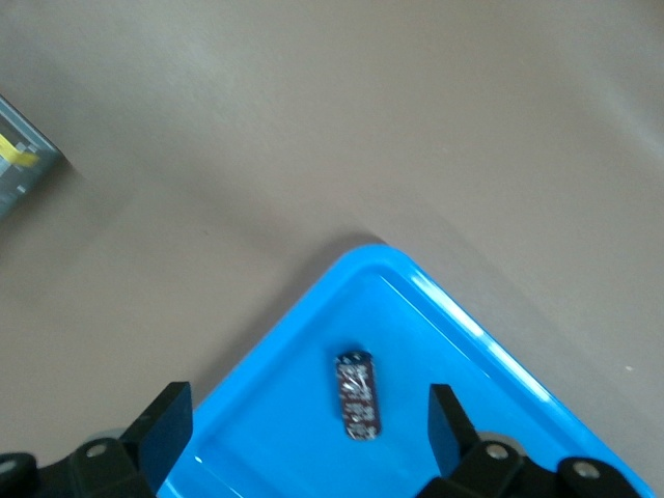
[INFO] line length the tray near (x=436, y=311) to the capacitor near (x=357, y=395) (cm): 8
[INFO] the tray near (x=436, y=311) camera range (cm): 29
[INFO] the capacitor near (x=357, y=395) range from camera (cm): 30
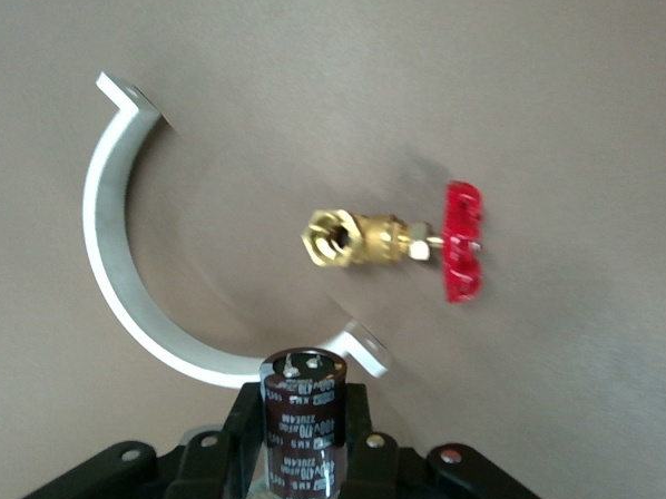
[INFO] line length the dark brown capacitor near (x=302, y=433) to pixel (x=580, y=247) (cm): 15
[INFO] the dark brown capacitor near (x=302, y=433) camera range (cm): 14
[INFO] the white curved bracket near (x=115, y=266) range from camera (cm): 23
